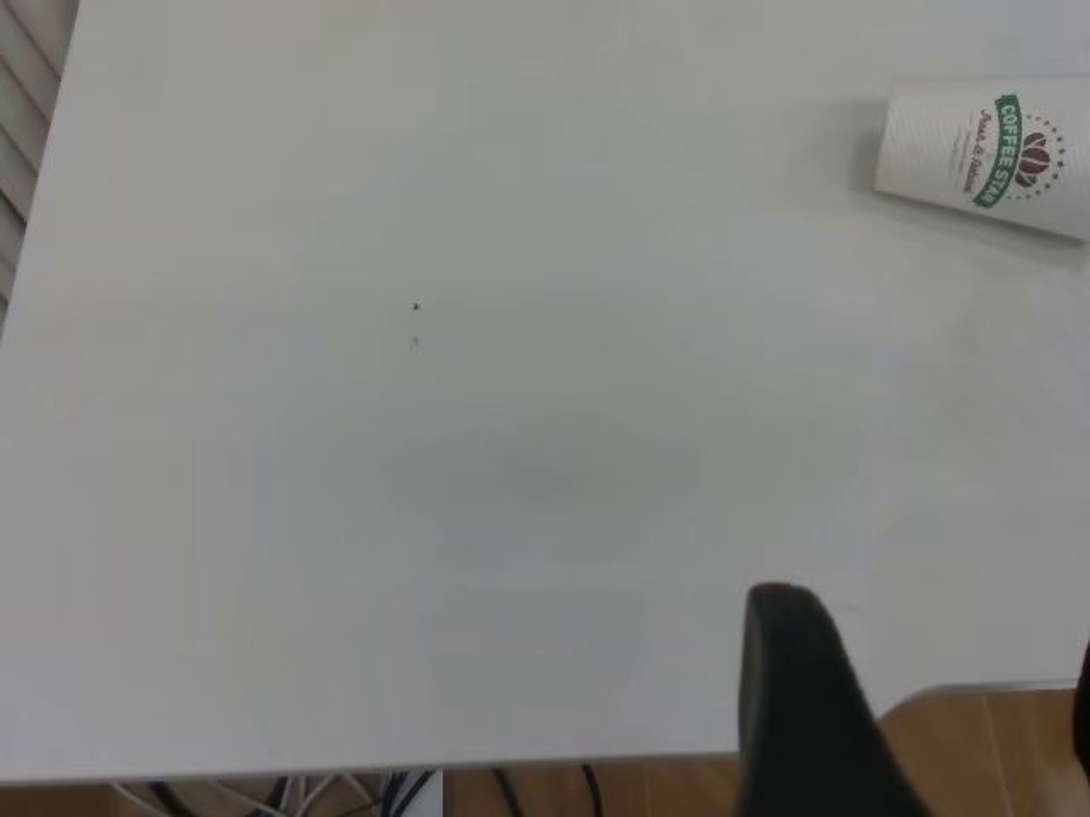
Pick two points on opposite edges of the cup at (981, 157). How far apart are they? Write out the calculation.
Actual size ≈ 6.5 cm
Opposite edges: (981, 84), (981, 215)
Apparent size = 215 - 84 = 131 px
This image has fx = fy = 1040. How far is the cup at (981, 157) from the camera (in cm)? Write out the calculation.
Distance = focal length · actual size / apparent size = 1040 · 6.5 / 131 = 51.6 cm
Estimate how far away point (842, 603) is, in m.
0.475
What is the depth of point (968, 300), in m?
0.550
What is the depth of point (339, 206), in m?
0.589
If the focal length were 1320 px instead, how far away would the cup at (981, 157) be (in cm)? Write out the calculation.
Distance = focal length · actual size / apparent size = 1320 · 6.5 / 131 = 65.5 cm
